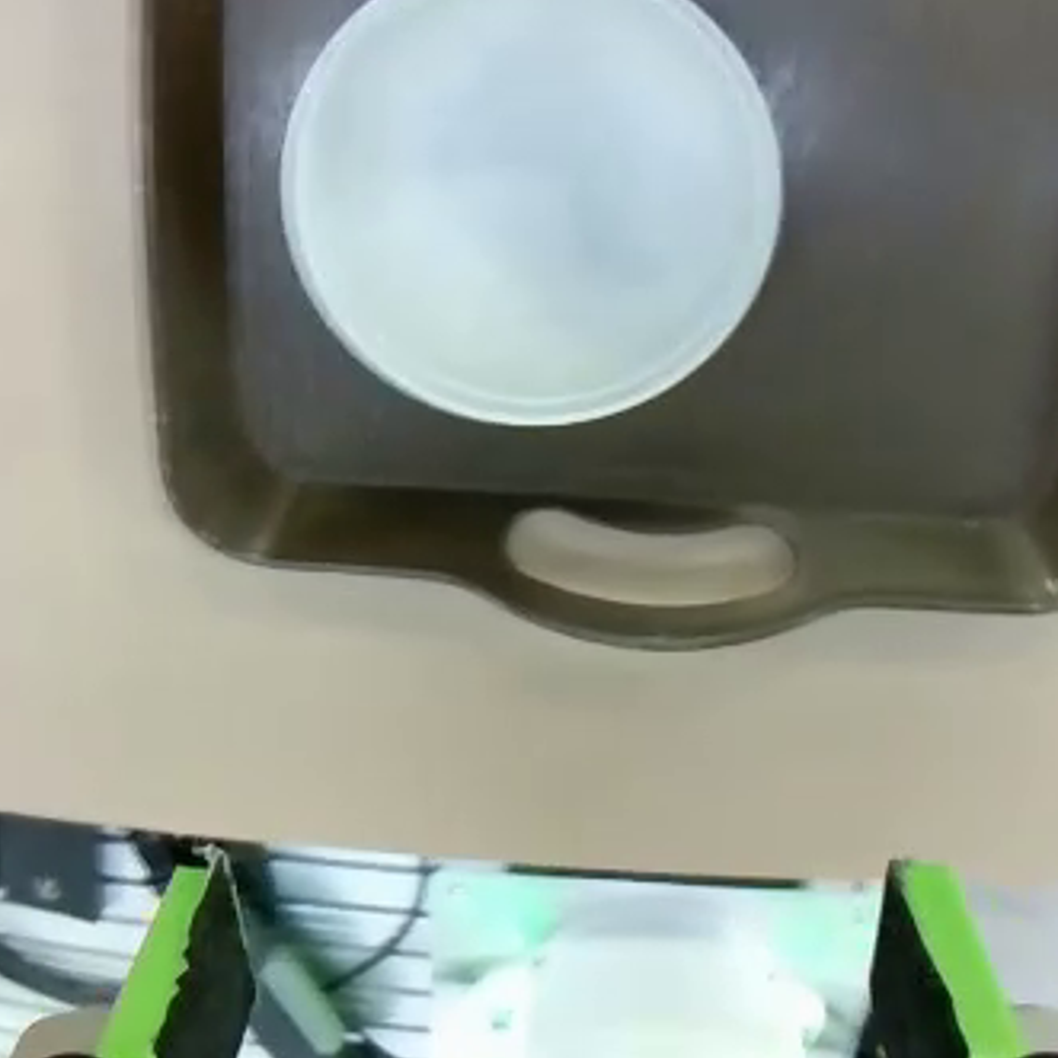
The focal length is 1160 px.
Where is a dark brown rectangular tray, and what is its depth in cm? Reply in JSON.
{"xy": [960, 1], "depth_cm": 27.9}
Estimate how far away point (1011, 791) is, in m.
0.384
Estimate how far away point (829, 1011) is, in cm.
59.2
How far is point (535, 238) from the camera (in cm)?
31.2
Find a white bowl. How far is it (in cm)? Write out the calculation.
Pixel: (535, 145)
Opposite edges: (282, 185), (781, 185)
Span in the image = 781 − 282 = 499 px
Physical span ≈ 11.7 cm
Distance = focal length × physical span / span in the image = 1160 × 11.7 / 499 = 27.2 cm
